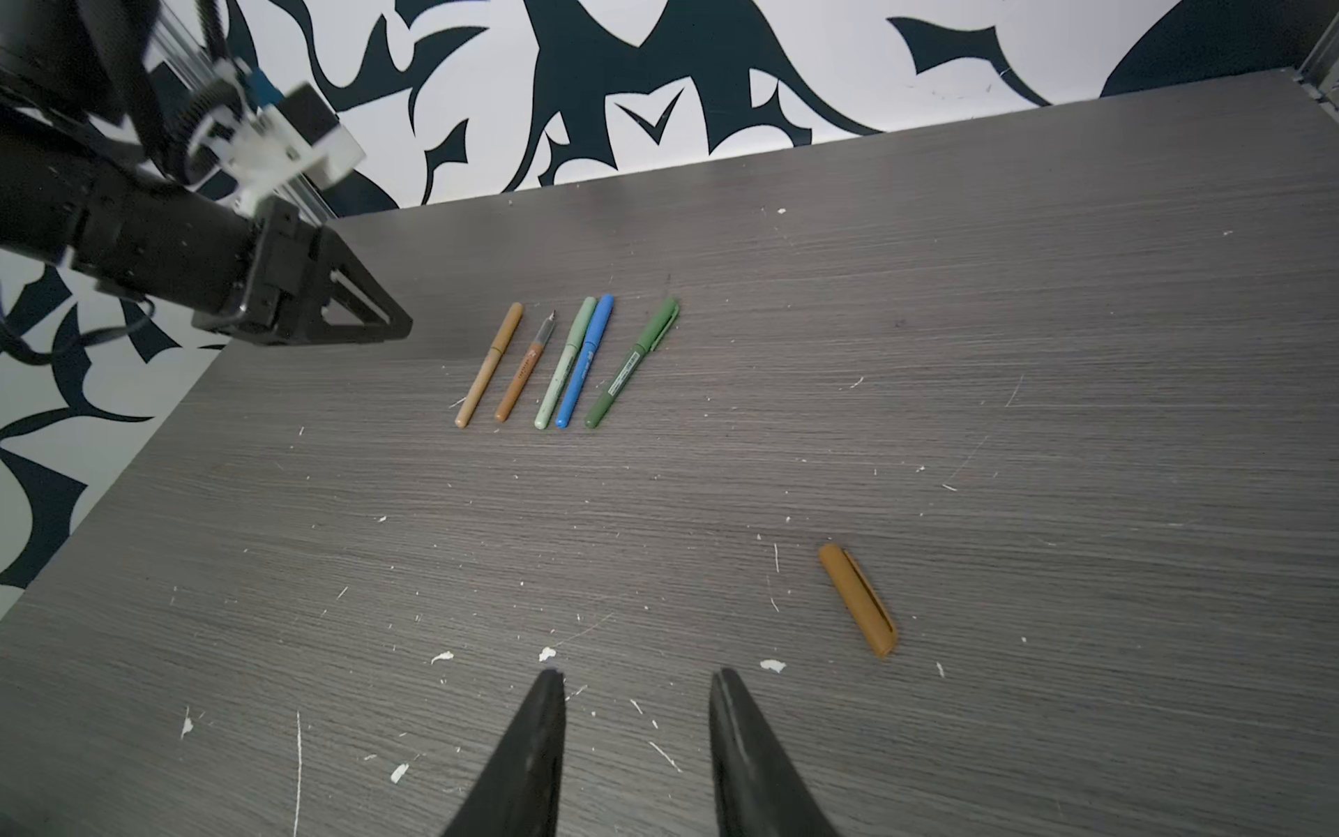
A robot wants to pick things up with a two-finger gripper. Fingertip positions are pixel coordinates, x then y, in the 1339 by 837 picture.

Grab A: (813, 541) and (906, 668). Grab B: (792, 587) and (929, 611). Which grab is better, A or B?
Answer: A

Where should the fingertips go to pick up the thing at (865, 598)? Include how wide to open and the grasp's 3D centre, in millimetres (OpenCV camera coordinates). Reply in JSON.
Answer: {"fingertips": [[813, 534], [911, 677]], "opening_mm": 82, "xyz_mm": [122, 92, 262]}

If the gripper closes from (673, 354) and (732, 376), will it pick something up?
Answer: No

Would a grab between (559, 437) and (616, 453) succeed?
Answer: No

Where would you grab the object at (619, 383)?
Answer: [[628, 332], [679, 351]]

